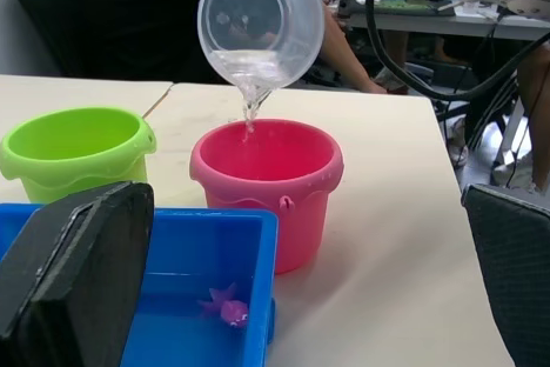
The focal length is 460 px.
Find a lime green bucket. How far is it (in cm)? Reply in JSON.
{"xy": [92, 157], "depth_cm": 32.7}
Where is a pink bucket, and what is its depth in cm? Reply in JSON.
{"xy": [256, 169], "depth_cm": 39.1}
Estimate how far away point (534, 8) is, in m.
0.318
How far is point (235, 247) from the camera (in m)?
0.293
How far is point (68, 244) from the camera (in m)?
0.064
